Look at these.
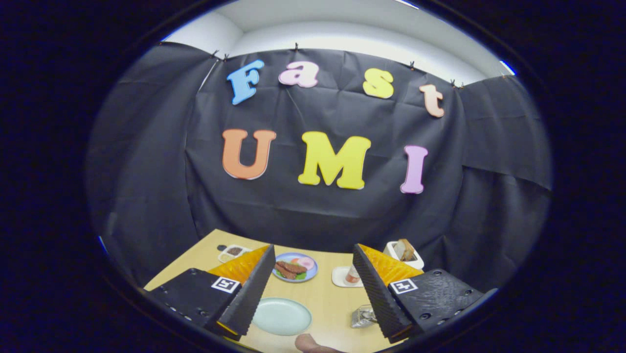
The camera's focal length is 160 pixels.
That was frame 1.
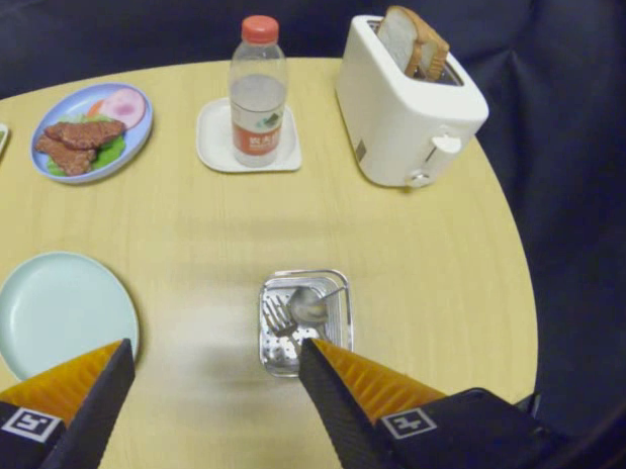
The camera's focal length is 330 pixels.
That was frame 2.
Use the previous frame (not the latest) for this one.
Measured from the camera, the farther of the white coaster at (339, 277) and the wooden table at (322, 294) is the white coaster.
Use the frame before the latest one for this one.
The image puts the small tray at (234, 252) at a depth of 59.1cm.
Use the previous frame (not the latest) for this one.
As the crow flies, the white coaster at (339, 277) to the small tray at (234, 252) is 49.6cm.
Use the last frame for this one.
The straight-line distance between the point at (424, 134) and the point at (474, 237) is 21.0cm.
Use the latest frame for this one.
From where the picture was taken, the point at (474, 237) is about 44.4cm away.
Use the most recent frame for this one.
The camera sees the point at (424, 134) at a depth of 32.9cm.
